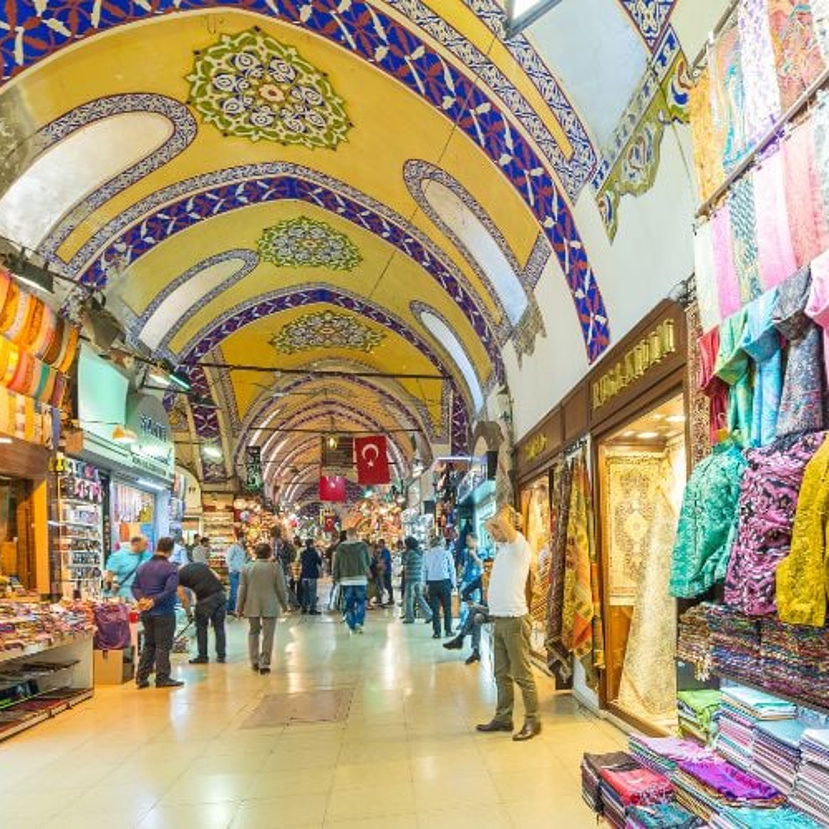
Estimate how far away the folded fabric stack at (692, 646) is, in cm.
294.1
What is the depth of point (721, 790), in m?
2.740
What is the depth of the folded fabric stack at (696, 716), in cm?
331.4
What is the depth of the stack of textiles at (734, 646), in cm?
264.3
